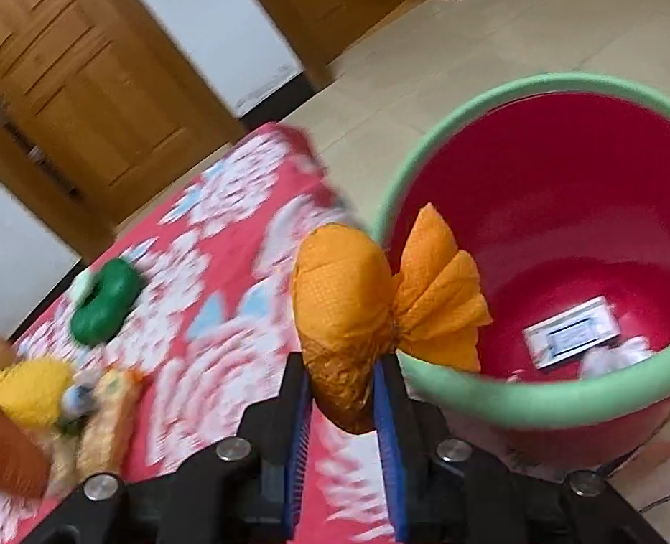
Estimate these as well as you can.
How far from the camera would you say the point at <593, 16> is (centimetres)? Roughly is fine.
approx. 120 cm
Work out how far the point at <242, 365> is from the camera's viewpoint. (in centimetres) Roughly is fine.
approx. 25 cm
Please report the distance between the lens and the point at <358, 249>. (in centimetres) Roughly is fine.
approx. 12 cm
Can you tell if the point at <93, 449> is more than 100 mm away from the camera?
yes
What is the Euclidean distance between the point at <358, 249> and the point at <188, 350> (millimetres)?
approx. 206 mm
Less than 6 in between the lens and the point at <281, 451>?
yes
